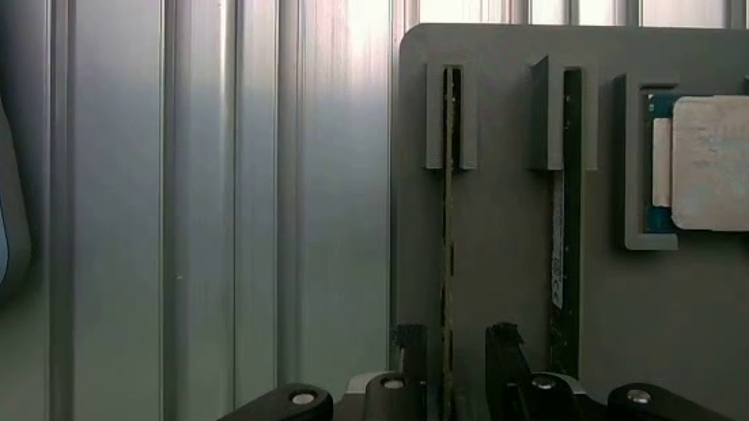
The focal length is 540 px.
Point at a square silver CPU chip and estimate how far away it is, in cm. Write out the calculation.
Location: (732, 171)
Endpoints: (735, 97), (735, 230)
Span in the image = 230 − 97 = 133 px
True span ≈ 4.3 cm
Depth = focal length × true span / span in the image = 540 × 4.3 / 133 = 17.5 cm
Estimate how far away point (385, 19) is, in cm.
19.0
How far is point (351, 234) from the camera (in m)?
0.188
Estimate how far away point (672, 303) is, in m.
0.183
